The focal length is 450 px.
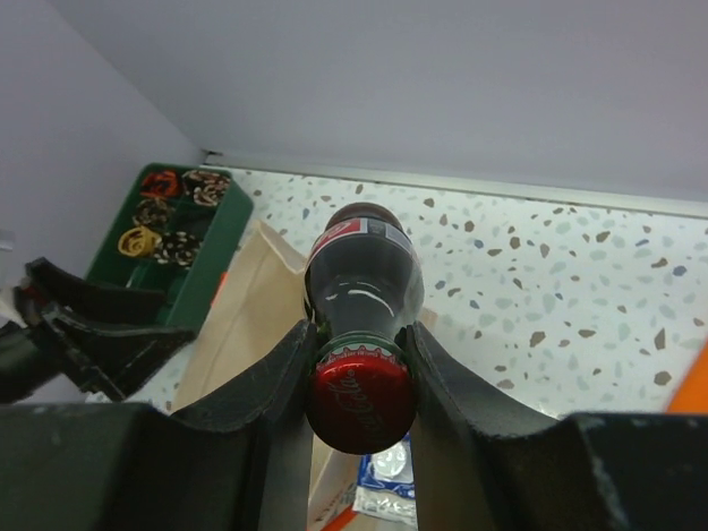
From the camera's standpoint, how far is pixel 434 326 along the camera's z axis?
61.7 centimetres

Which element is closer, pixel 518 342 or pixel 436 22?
pixel 436 22

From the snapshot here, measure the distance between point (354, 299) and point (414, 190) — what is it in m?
0.592

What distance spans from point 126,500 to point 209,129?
3.055 ft

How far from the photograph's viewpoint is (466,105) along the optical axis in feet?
1.865

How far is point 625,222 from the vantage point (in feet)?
1.888

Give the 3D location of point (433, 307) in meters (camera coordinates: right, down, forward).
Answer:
(0.112, 0.060, 0.629)

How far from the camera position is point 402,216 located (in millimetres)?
707

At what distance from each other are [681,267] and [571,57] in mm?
292

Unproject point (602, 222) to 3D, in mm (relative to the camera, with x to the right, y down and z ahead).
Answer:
(333, -58, 587)

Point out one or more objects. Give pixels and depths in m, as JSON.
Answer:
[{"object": "bag", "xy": [249, 324], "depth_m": 0.476}, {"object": "bottle", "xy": [363, 273], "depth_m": 0.170}]

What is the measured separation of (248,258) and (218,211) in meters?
0.315

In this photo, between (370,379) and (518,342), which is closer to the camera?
(370,379)

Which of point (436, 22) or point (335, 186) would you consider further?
point (335, 186)

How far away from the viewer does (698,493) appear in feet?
0.099

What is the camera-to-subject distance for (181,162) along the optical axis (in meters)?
0.950

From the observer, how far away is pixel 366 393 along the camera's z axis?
0.329ft

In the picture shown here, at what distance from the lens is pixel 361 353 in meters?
0.107
